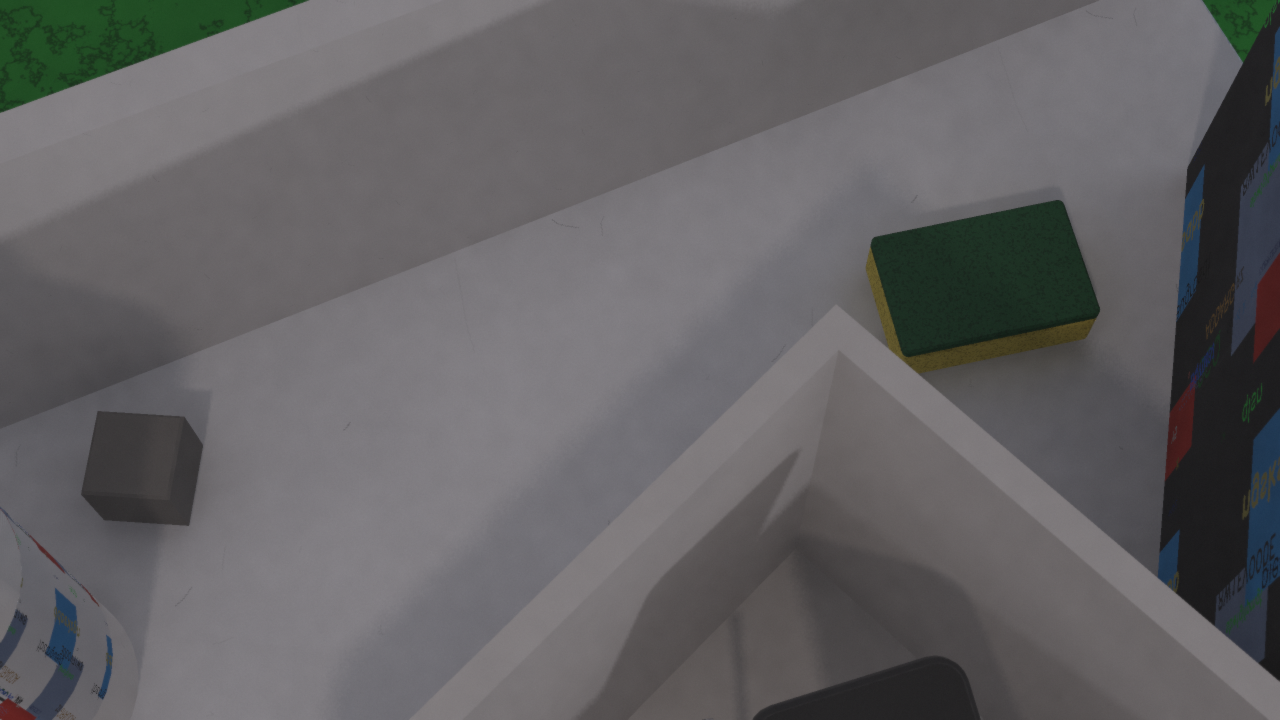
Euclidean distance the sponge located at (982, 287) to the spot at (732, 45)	152 mm.
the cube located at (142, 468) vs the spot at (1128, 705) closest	The spot at (1128, 705).
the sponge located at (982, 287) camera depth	820 mm.
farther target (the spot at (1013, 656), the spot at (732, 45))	The spot at (732, 45).
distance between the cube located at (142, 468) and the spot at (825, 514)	286 mm.
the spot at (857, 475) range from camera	676 mm.
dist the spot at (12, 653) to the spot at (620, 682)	220 mm.
